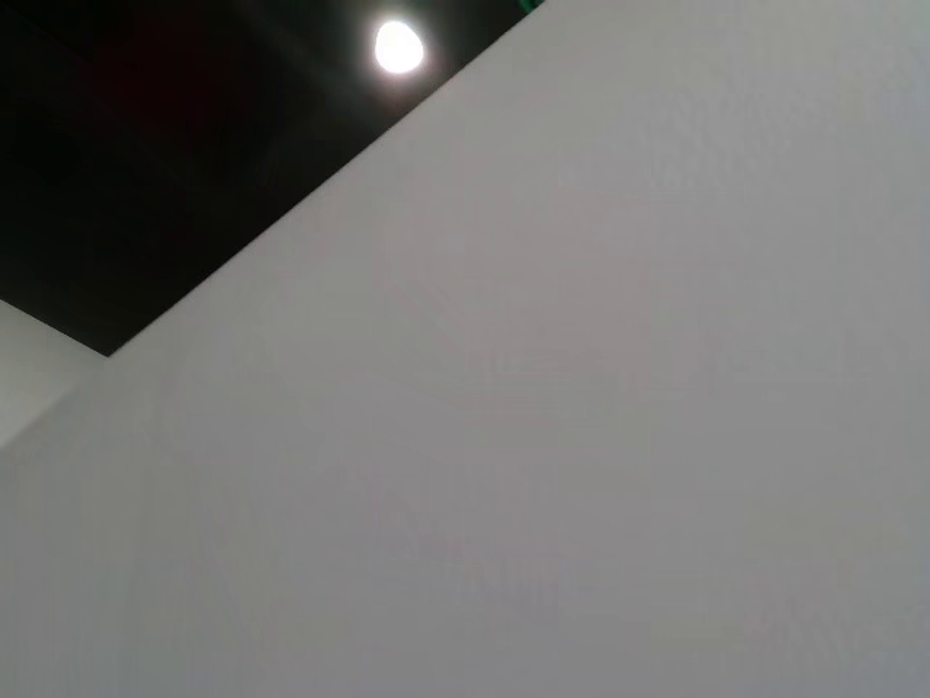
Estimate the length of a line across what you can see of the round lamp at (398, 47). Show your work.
Real size ≈ 17.6 cm
Edges: (374, 47), (423, 47)
Apparent size = 423 - 374 = 49 px
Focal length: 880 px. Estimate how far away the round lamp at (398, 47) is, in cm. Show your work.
Distance = focal length * real size / apparent size = 880 * 17.6 / 49 = 316.1 cm
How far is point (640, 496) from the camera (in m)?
0.64
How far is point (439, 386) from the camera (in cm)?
85.0
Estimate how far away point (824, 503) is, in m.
0.55
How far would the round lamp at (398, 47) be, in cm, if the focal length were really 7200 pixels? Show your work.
Distance = focal length * real size / apparent size = 7200 * 17.6 / 49 = 2586.1 cm
